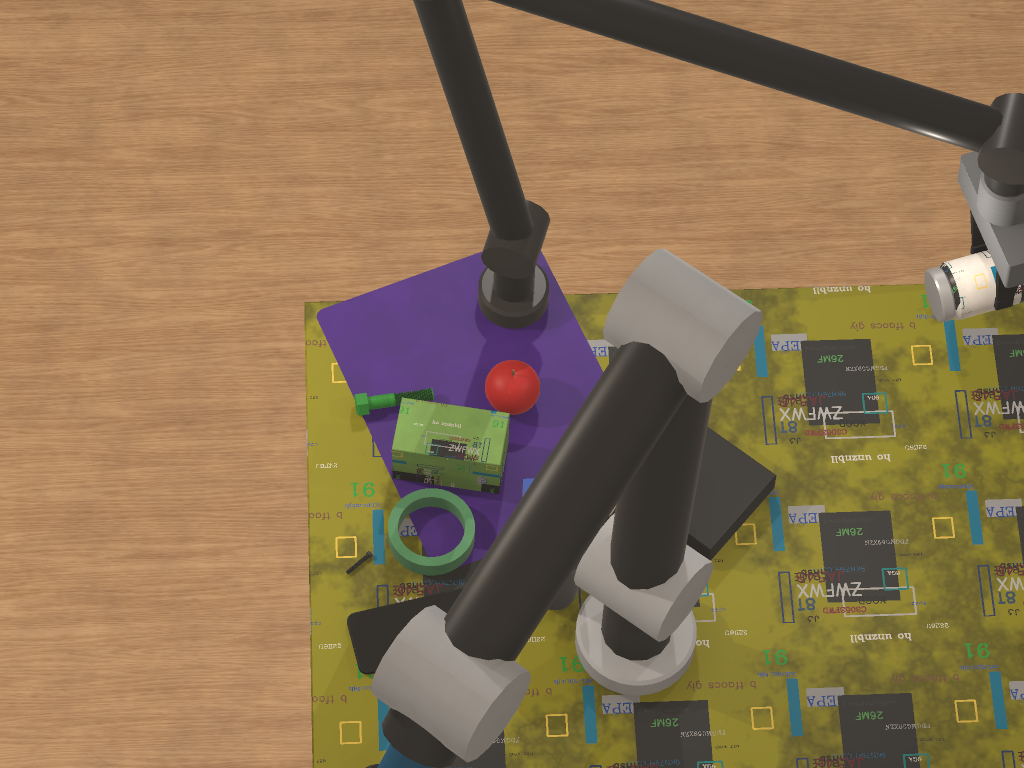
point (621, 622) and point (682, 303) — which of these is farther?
point (621, 622)

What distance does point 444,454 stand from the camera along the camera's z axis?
3.645 m

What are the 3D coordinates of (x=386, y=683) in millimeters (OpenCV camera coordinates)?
(-116, 277, 2993)

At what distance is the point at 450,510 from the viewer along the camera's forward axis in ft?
12.096

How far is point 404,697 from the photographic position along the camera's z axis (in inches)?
117.63

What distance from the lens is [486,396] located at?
147.03 inches

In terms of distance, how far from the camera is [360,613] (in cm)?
361.7

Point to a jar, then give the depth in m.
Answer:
(964, 287), 3.477 m

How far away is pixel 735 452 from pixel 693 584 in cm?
30.5

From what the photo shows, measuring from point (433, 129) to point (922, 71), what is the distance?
775 millimetres

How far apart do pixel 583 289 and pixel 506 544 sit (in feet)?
6.225

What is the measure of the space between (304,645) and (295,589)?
0.291 feet

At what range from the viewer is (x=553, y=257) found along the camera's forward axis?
489.3cm

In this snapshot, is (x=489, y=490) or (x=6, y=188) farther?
(x=6, y=188)

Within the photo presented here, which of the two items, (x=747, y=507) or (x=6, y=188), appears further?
(x=6, y=188)

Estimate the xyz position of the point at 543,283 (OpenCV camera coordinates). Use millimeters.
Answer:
(37, -118, 3800)

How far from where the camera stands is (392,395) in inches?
147.23

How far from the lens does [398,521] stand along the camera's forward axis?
11.994ft
